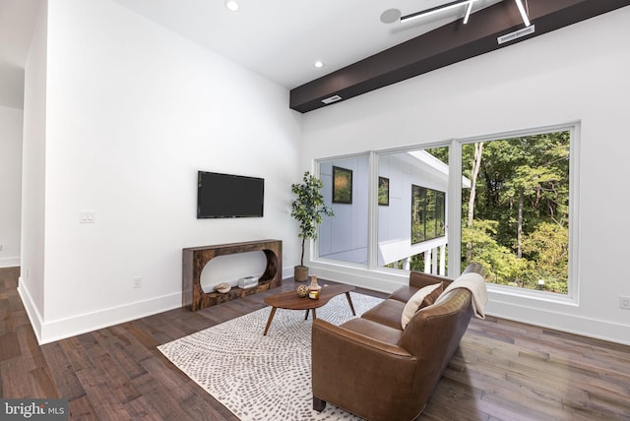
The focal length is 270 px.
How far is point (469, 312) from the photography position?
1966mm

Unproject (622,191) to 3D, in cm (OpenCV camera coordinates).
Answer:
(306, -19, 269)

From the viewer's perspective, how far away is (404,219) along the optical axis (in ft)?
15.5

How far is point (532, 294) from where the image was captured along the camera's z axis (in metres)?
3.23

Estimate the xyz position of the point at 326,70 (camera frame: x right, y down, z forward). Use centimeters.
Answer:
(18, -227, 439)

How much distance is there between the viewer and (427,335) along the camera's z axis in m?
1.37

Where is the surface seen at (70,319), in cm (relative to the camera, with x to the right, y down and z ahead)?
(-242, 107, 267)

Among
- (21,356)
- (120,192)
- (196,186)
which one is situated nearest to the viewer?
(21,356)

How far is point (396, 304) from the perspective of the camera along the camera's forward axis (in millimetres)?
2551

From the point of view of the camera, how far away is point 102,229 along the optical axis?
2.90 metres

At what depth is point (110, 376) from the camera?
204 centimetres

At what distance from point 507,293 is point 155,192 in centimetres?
448

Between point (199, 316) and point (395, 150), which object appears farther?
point (395, 150)

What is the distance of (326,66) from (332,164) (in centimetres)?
172

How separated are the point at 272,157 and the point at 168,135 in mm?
1747

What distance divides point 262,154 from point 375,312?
127 inches

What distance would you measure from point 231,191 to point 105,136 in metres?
1.63

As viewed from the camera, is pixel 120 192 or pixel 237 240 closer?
pixel 120 192

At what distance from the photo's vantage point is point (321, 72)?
4.46 meters

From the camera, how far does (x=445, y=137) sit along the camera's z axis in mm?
3740

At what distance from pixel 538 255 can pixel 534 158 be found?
1.17 meters

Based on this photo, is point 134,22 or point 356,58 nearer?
point 134,22

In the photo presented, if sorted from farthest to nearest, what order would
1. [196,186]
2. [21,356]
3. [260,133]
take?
1. [260,133]
2. [196,186]
3. [21,356]
